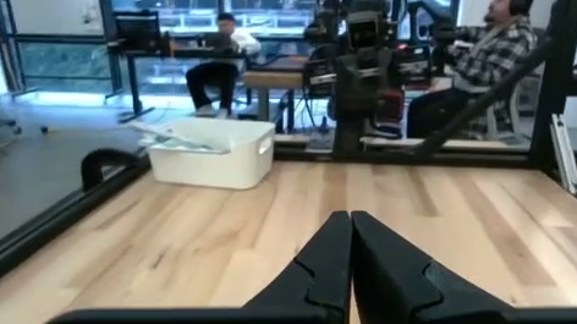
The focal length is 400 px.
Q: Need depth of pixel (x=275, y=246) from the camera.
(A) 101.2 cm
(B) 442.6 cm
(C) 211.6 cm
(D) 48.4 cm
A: D
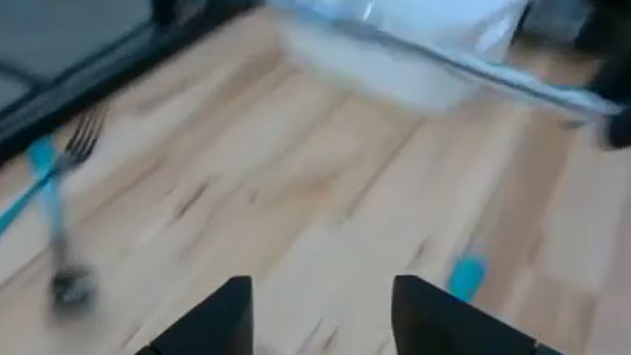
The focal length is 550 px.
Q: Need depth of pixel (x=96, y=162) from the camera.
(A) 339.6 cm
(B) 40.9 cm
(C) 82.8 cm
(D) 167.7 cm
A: B
